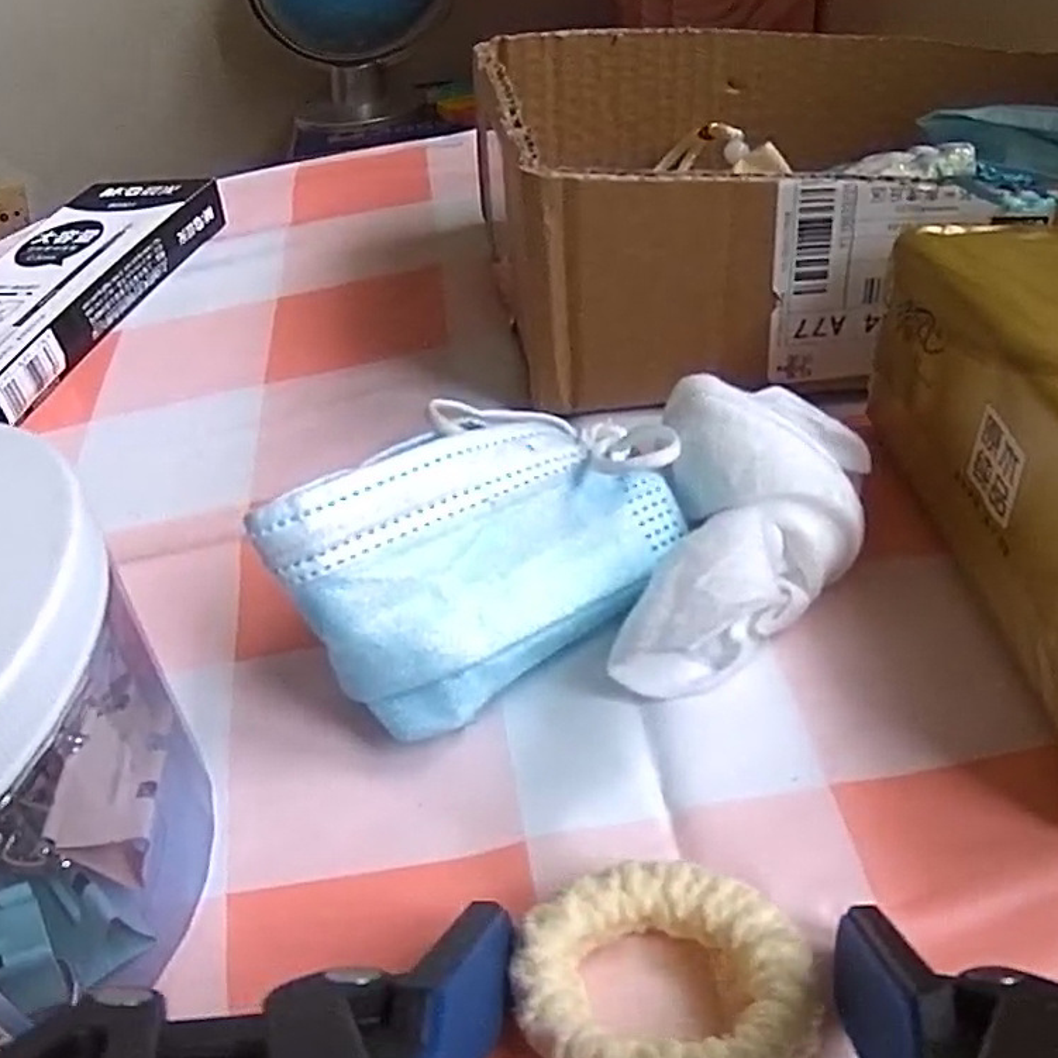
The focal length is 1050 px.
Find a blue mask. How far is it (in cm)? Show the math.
Location: (450, 562)
Edge pixels: (427, 434), (562, 648)
Size in the image = sqrt((562 - 427)**2 + (648 - 434)**2) = 253 px
Actual size ~ 4.7 cm
Distance = focal length * actual size / size in the image = 1050 * 4.7 / 253 = 19.5 cm
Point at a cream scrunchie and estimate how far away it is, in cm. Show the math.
Location: (762, 962)
Edge pixels: (514, 991), (819, 991)
Size in the image = 819 - 514 = 305 px
Actual size ~ 4.3 cm
Distance = focal length * actual size / size in the image = 1050 * 4.3 / 305 = 14.8 cm
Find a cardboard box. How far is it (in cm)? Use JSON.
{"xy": [637, 282], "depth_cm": 23.4}
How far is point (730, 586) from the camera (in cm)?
17.6
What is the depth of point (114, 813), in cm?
14.7
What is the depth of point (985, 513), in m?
0.207
